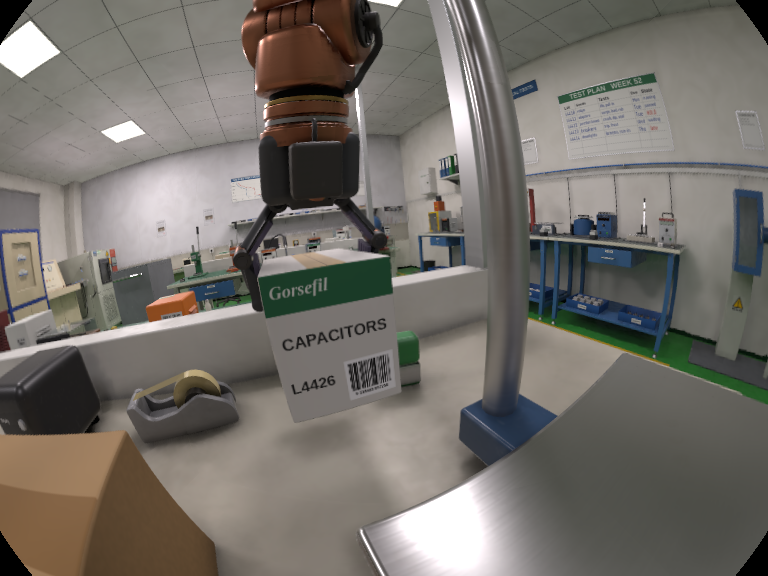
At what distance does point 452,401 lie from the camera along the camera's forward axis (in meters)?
0.314

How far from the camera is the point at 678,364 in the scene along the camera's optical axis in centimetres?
108.0

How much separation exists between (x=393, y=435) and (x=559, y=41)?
3617mm

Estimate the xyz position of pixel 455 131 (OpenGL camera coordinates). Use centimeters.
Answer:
(16.4, 35.8, -54.2)

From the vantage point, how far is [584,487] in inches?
3.60

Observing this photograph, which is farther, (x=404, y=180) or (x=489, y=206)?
(x=404, y=180)

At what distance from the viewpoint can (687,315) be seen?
132.1cm

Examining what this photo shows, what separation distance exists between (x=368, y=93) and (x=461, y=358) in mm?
4097

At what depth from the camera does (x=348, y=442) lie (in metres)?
0.260

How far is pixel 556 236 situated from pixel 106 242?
281.15 inches

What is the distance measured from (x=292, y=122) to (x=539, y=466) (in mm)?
259

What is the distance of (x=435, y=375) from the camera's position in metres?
0.380

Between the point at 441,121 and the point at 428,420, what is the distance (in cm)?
489.4

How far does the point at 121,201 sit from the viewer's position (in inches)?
131.85

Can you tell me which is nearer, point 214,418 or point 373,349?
point 373,349

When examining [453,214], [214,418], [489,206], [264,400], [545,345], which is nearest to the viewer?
[489,206]

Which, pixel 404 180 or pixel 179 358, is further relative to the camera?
pixel 404 180

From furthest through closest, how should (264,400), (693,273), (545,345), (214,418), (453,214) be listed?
1. (453,214)
2. (693,273)
3. (545,345)
4. (264,400)
5. (214,418)

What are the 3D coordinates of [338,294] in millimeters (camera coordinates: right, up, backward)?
(-29, -4, -175)

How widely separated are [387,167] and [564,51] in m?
4.182

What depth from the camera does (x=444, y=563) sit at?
0.074 metres

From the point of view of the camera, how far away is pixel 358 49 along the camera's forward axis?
0.134 metres

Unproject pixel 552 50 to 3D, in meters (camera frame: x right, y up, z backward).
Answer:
(1.900, 2.678, -1.828)
